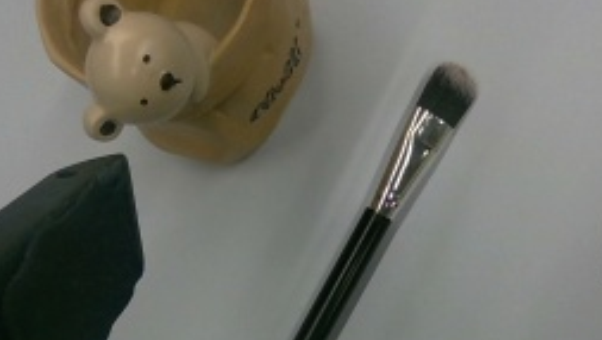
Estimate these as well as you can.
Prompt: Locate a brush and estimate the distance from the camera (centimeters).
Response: <374, 222>, 20.2 cm

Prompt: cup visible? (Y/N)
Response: Y

